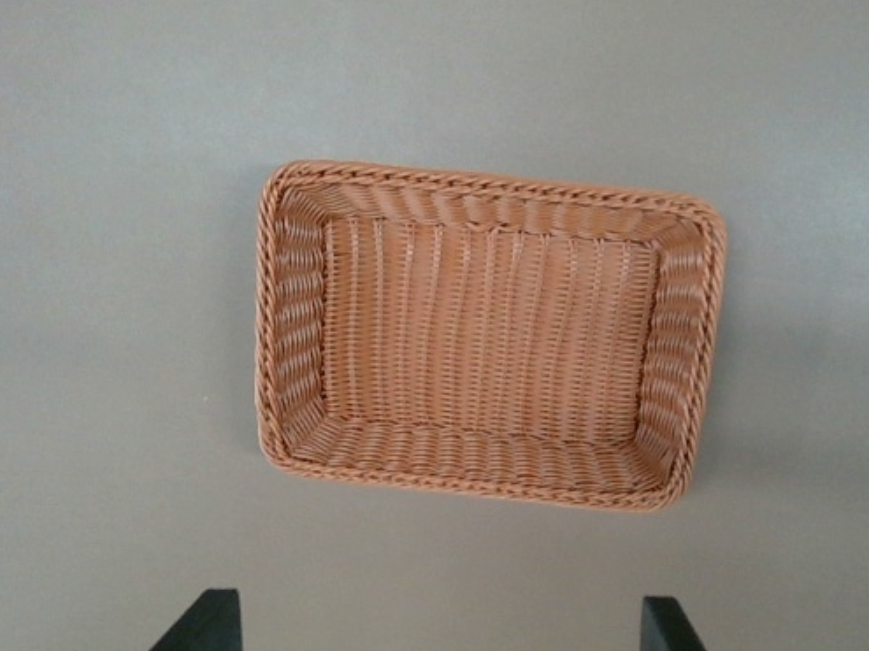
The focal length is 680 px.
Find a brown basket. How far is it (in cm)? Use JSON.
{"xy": [476, 334], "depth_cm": 57.6}
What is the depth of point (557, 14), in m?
0.52
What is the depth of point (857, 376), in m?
0.57
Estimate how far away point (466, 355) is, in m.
0.58
